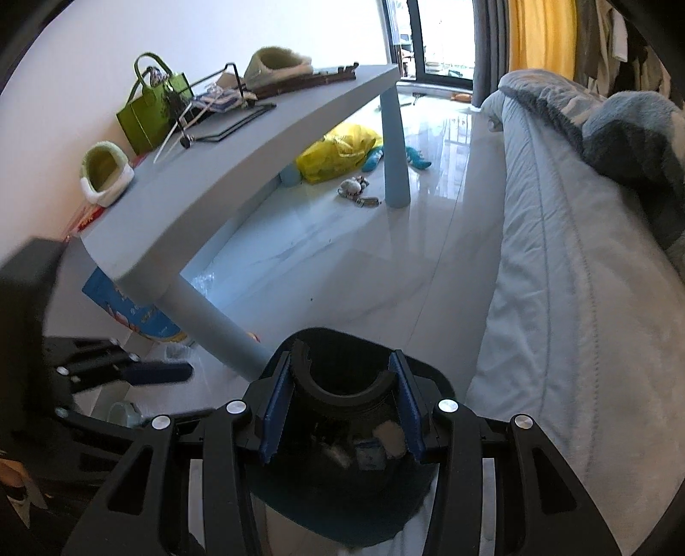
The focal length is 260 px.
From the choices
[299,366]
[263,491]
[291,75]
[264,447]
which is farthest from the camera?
[291,75]

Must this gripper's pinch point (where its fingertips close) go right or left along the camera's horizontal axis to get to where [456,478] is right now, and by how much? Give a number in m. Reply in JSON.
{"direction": "right", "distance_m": 0.026}

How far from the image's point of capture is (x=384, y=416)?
463 millimetres

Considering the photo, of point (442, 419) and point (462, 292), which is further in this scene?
point (462, 292)

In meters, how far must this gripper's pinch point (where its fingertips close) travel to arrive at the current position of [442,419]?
0.067

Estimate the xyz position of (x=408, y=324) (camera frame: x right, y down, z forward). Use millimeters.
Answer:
(155, 82, 593)

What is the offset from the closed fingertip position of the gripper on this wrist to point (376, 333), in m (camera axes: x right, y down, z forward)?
(0.080, 0.066, 0.466)

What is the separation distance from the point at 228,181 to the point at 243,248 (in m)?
0.647

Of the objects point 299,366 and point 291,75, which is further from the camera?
point 291,75

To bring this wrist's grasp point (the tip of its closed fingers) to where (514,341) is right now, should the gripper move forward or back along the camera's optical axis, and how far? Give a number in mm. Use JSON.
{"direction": "forward", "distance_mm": 78}

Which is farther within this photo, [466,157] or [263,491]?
[466,157]

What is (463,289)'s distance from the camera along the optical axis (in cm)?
61.4

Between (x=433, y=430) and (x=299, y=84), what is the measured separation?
1.828 ft

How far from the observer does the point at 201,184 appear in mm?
231

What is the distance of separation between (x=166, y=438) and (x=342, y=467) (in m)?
0.476

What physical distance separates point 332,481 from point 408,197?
81.2cm

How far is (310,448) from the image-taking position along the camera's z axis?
1.466 ft

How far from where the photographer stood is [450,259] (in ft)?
2.204

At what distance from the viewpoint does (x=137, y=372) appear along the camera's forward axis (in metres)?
0.138

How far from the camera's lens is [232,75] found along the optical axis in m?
0.487

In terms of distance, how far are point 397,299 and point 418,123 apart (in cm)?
112.6

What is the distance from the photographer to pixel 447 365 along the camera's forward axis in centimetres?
51.9

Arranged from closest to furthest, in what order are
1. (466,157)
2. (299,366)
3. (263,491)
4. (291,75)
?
(299,366) → (263,491) → (291,75) → (466,157)

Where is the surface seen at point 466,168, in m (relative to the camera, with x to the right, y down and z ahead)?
(0.503, -0.487, 0.896)

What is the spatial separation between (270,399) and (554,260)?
0.256 metres

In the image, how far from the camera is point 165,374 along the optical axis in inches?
6.16

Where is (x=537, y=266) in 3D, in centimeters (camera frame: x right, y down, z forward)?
(20.3, -2.3, 21.7)
